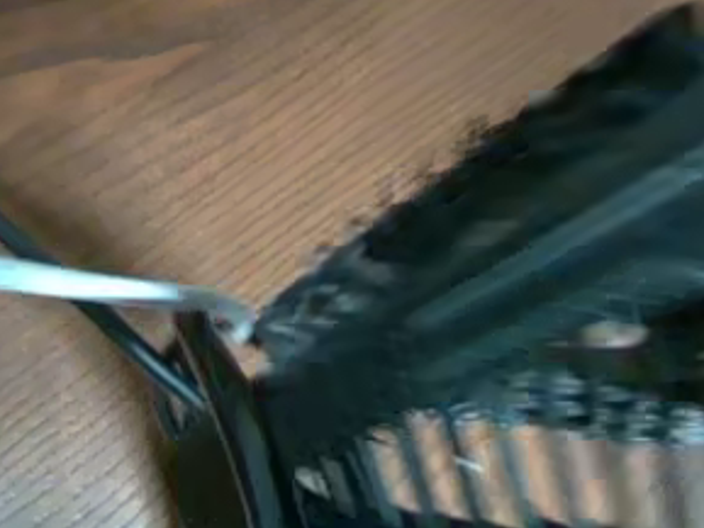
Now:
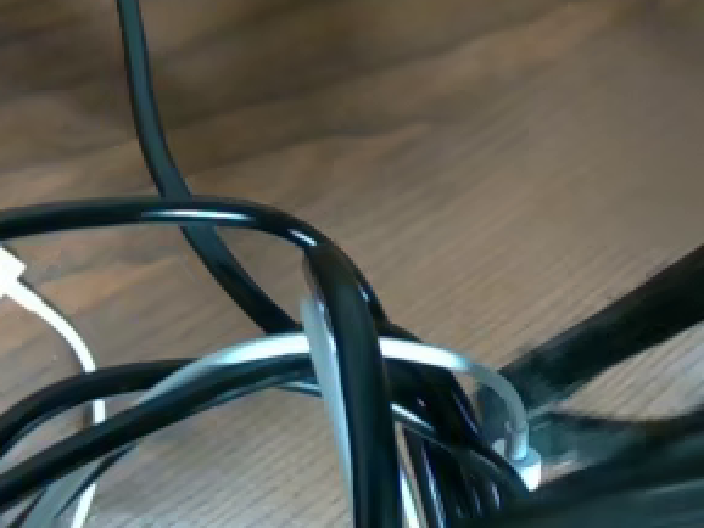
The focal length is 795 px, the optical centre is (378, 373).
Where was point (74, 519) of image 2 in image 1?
out of view
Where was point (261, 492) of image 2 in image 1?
[27, 496]
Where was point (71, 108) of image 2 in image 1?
out of view
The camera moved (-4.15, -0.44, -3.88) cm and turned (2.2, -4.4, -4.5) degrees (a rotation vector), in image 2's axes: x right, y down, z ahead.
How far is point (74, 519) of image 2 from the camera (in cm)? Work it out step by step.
Match in image 1: out of view, so can't triangulate
Depth ≈ 22.0 cm
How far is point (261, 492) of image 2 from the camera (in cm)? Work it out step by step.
Match in image 1: (27, 496)
Lens distortion: small
With the camera's turn undone = (27, 496) rotated by (-2.2, 4.4, 4.5) degrees = (86, 498)
Shift in x = 86 - 261 = -175 px
Pixels from centre = 86 - 378 = -292 px
Depth = (focal length × move right - pixels from centre × move ahead) / shift = (795 × (-4.15) - (-292) × (-3.88)) / (-175) = (-3299.25 - 1132.96) / (-175) = -4432.21 / (-175) = 25.3 cm
